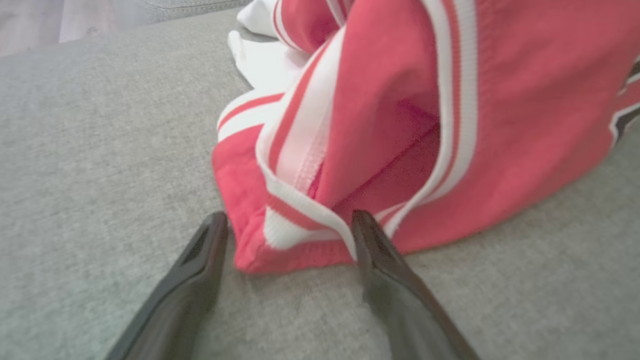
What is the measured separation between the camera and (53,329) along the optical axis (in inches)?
2.93

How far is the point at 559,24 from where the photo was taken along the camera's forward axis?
9.1 centimetres

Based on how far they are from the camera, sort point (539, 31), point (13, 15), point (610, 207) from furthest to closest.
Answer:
point (13, 15) > point (610, 207) > point (539, 31)

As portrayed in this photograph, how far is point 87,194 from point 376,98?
0.105m

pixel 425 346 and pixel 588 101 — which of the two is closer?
pixel 425 346

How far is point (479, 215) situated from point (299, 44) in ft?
0.349

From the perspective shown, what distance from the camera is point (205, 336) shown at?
0.257ft

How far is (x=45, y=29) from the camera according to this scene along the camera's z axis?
1166 millimetres

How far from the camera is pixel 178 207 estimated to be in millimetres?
105

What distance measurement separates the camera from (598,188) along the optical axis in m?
0.128

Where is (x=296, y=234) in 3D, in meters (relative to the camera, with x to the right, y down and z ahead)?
(-0.006, 0.015, 0.086)

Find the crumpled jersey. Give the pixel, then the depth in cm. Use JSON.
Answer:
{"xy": [453, 80], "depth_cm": 8.6}

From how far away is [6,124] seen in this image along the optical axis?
132mm

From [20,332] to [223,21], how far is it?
22.7 centimetres

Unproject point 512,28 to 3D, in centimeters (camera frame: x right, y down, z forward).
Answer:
(5.0, -4.0, 8.8)

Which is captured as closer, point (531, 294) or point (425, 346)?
point (425, 346)

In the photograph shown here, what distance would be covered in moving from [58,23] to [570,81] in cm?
173.3

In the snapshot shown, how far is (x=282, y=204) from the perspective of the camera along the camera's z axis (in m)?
0.084
